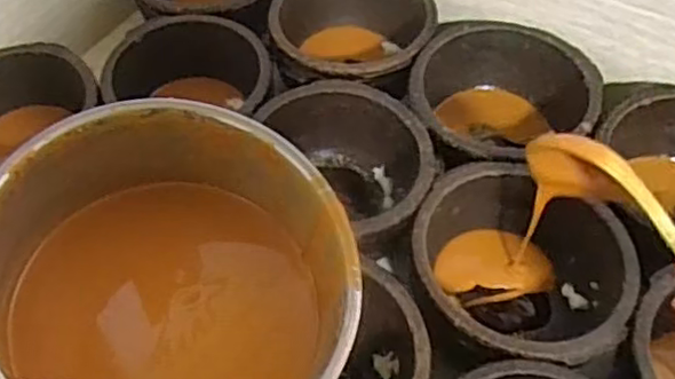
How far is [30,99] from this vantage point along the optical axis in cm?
63.7

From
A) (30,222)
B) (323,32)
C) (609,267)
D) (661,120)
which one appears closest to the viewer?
(30,222)

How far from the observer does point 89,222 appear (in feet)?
1.46

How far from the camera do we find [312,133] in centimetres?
61.4

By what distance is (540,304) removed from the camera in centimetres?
56.5

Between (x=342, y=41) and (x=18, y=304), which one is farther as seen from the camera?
(x=342, y=41)

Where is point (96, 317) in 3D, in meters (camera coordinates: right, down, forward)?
(-0.155, 0.083, 0.455)

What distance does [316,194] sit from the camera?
1.314 ft

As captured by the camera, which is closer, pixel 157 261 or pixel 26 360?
pixel 26 360

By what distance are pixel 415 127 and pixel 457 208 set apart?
0.225ft

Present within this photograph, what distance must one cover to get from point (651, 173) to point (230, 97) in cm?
35.7

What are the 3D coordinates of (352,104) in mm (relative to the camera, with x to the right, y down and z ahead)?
(12, -69, 589)

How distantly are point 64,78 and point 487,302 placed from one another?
1.378 feet

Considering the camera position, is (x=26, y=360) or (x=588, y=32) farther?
(x=588, y=32)

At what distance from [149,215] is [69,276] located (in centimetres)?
6.5

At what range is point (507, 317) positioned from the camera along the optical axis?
56.6cm

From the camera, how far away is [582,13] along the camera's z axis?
23.85 inches

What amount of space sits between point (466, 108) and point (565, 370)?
0.28 meters

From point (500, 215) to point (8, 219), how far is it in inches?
14.48

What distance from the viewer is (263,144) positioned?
405 millimetres

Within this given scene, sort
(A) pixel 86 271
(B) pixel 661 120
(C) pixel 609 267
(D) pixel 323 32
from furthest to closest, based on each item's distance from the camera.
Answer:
(D) pixel 323 32, (B) pixel 661 120, (C) pixel 609 267, (A) pixel 86 271

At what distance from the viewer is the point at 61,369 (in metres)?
0.44

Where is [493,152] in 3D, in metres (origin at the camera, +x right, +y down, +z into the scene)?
(0.116, -0.028, 0.560)
